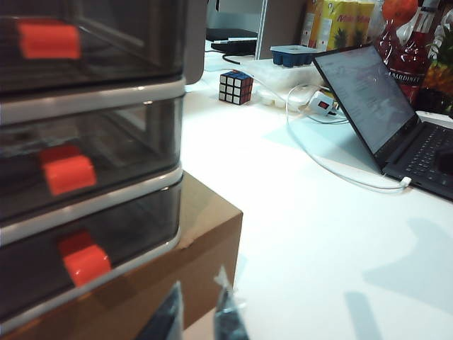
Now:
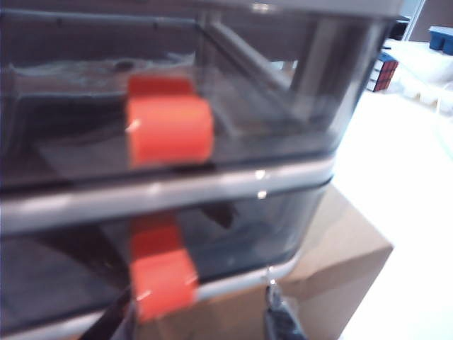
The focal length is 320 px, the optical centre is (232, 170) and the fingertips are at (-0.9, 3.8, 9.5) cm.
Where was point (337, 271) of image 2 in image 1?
[209, 237]
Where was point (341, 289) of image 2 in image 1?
[216, 249]
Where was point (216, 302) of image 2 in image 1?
[129, 274]
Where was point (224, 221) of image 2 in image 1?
[122, 223]
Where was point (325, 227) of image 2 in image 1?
[198, 213]
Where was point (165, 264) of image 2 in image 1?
[88, 251]
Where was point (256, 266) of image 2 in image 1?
[151, 246]
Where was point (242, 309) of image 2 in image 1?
[148, 277]
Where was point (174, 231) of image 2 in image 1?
[88, 234]
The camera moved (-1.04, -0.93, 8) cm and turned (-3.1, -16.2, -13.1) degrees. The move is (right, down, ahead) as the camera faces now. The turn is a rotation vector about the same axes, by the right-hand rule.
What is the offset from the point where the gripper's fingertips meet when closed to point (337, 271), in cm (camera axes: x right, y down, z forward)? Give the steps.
Same point in image 1: (209, 237)
Lens distortion: small
With the camera's turn undone = (209, 237) rotated by (3.1, 16.2, 13.1) degrees = (287, 223)
Shift in x = 287 - 337 = -50 px
Pixels from centre = 287 - 232 = 55 px
Depth = (focal length × move right - pixels from centre × move ahead) / shift = (320 × (-1.04) - 55 × 8) / (-50) = (-332.8 - 440) / (-50) = -772.8 / (-50) = 15.5 cm
Right of the camera = (x - centre x) × depth / focal length = (337 - 232) × 15.5 / 320 = 5.1 cm
Down from the camera = (y - centre y) × depth / focal length = (271 - 170) × 15.5 / 320 = 4.9 cm
Offset = (right, down, depth) - fingertips = (5.1, 4.9, 15.5) - (-0.9, 3.8, 9.5) = (6.0, 1.1, 6.0) cm
Is that point where the fingertips would close? no
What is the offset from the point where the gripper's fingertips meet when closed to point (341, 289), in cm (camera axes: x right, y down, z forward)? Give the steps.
Same point in image 1: (216, 249)
Lens distortion: small
With the camera's turn undone = (216, 249) rotated by (3.1, 16.2, 13.1) degrees = (291, 237)
Shift in y = 237 - 289 = -52 px
Pixels from centre = 237 - 170 = 67 px
Depth = (focal length × move down - pixels from centre × move ahead) / shift = (320 × (-0.93) - 67 × 8) / (-52) = (-297.6 - 536) / (-52) = -833.6 / (-52) = 16.0 cm
Right of the camera = (x - centre x) × depth / focal length = (341 - 232) × 16.0 / 320 = 5.5 cm
Down from the camera = (y - centre y) × depth / focal length = (289 - 170) × 16.0 / 320 = 6.0 cm
Offset = (right, down, depth) - fingertips = (5.5, 6.0, 16.0) - (-0.9, 3.8, 9.5) = (6.4, 2.2, 6.5) cm
Is that point where the fingertips would close? no
